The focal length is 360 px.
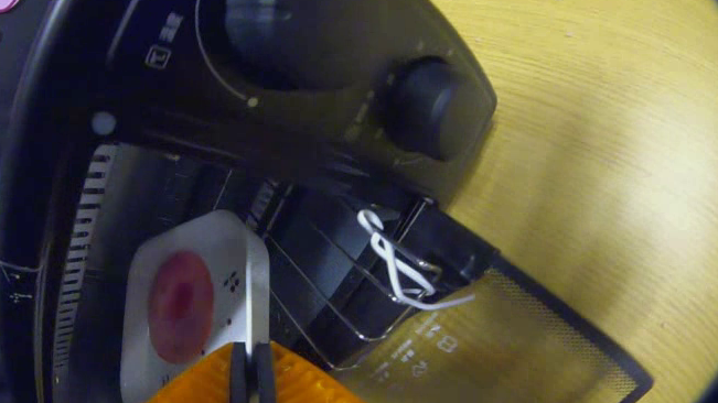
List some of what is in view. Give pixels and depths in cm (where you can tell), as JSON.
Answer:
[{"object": "white plate", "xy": [158, 308]}, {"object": "bench", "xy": [598, 65]}, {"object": "toaster oven", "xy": [203, 54], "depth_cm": 6.4}]

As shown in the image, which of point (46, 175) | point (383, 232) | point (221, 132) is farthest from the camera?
point (383, 232)

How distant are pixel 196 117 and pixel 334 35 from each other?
0.038 m

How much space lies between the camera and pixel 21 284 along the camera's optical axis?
0.059m

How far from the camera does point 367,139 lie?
112 mm

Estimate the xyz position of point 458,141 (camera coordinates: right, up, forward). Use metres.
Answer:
(0.035, 0.023, 0.120)

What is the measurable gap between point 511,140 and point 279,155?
14.3cm

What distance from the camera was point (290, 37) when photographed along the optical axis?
6.6 cm

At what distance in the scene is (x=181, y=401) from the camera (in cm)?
8.4

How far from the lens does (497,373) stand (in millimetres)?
162

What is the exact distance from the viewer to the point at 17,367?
2.72 inches

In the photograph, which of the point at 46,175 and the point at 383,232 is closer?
the point at 46,175

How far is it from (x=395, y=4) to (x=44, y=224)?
0.113 m

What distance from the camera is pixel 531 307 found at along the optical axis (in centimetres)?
16.3

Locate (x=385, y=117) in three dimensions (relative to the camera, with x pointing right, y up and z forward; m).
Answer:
(0.009, 0.030, 0.112)

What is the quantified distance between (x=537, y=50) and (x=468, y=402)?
8.92 inches

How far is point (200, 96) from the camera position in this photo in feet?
0.226

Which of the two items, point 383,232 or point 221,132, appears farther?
point 383,232
